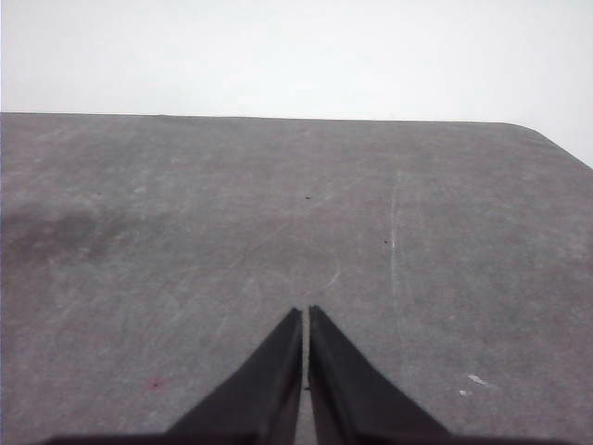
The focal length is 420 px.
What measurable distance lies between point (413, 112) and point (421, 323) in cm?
48.2

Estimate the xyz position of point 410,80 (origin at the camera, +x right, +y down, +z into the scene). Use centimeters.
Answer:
(17.0, -22.6, 67.2)

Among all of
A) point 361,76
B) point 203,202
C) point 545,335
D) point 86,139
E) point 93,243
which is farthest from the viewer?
point 361,76

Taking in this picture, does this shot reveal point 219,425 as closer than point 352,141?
Yes

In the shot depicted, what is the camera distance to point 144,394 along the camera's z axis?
244 millimetres

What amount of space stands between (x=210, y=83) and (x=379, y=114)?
281 mm

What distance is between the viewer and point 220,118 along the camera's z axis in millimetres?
703

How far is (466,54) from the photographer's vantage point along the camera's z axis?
65.0 centimetres

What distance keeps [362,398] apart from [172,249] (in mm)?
318

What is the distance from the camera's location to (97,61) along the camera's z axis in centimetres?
66.3

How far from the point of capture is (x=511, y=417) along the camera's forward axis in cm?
23.7

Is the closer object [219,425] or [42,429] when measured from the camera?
[219,425]

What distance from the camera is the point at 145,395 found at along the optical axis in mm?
243

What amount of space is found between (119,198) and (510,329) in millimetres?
386

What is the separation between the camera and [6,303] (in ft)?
1.000

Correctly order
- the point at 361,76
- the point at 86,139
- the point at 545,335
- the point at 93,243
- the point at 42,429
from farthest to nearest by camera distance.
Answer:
the point at 361,76 > the point at 86,139 > the point at 93,243 > the point at 545,335 > the point at 42,429

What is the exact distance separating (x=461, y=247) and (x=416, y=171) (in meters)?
0.171

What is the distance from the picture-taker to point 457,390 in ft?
0.826

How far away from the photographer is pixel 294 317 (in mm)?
115

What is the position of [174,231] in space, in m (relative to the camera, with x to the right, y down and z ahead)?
(-0.122, 0.009, 0.394)

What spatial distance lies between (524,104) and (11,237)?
2.374 ft

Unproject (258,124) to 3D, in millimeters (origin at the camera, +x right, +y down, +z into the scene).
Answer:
(-74, -157, 679)

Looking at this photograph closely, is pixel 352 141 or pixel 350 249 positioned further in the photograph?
pixel 352 141
